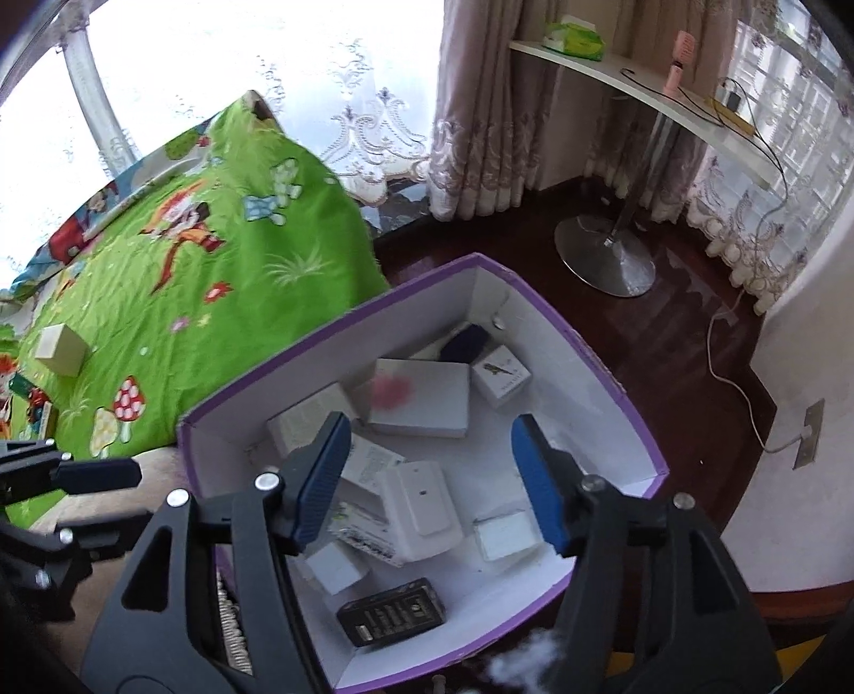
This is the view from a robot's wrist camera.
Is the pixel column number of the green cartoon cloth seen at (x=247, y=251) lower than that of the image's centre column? yes
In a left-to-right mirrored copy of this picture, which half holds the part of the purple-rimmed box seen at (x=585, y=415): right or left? left
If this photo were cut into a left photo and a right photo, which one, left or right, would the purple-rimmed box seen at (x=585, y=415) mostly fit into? right
